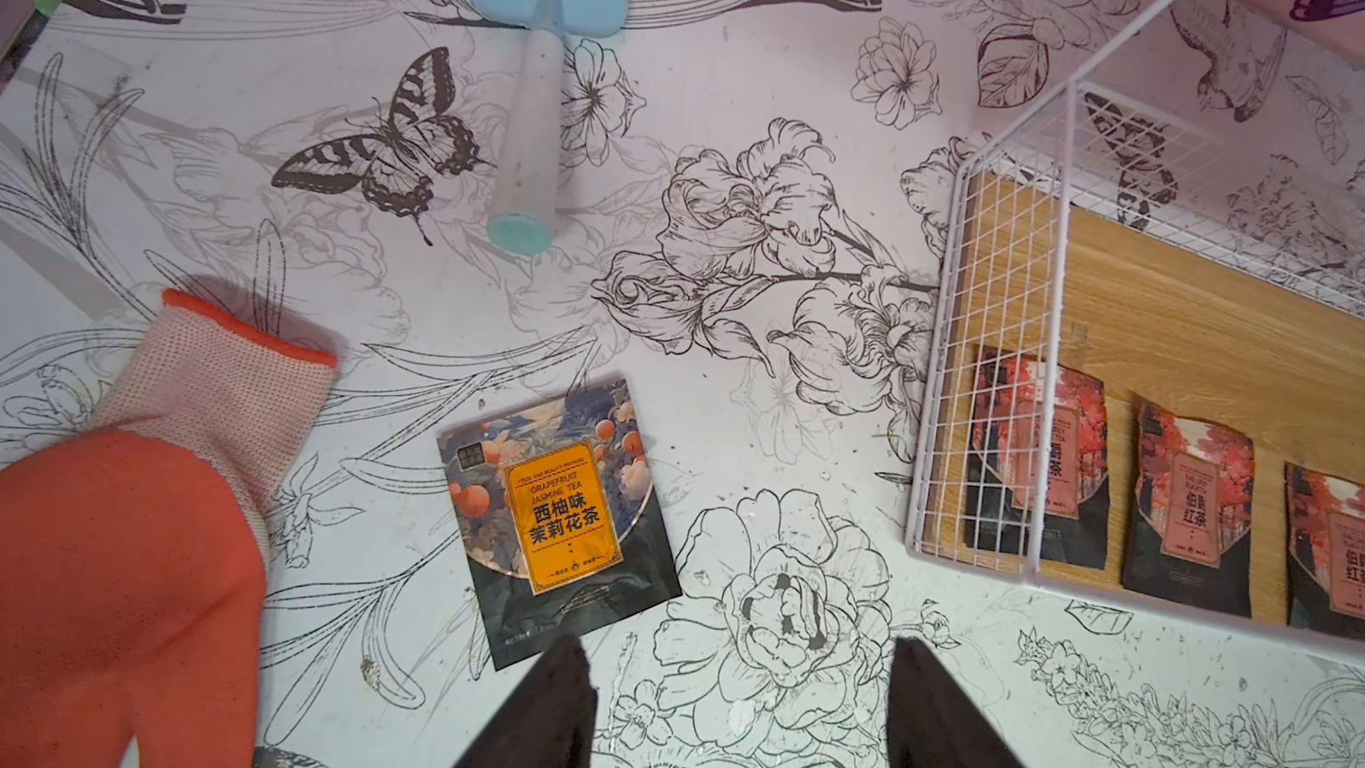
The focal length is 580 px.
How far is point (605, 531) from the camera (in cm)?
24.1
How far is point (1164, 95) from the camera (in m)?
0.373
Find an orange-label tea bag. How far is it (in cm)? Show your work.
Position in the image: (556, 494)
Edges: (517, 530), (607, 504)
Size in the image = √((607 - 517)² + (530 - 504)²) = 94 px
Physical size ≈ 3.7 cm
Distance from the camera = focal length × physical size / size in the image = 580 × 3.7 / 94 = 22.8 cm
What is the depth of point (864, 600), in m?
0.266
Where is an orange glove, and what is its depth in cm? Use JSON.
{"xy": [112, 540], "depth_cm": 20.1}
